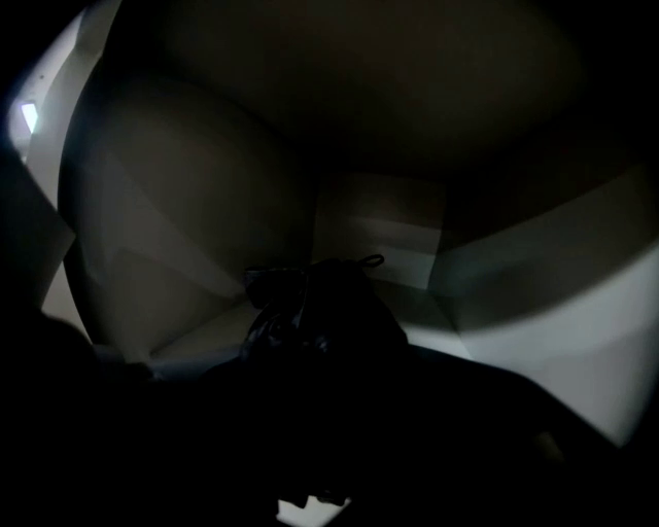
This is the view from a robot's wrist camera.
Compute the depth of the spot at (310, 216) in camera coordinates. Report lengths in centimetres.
34.8 centimetres
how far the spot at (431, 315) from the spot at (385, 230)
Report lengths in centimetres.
19.9 centimetres
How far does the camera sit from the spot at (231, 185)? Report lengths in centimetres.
14.4 centimetres
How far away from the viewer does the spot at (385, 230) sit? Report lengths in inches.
13.0 inches
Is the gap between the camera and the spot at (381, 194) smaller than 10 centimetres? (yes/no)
no
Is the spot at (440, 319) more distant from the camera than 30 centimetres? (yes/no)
no
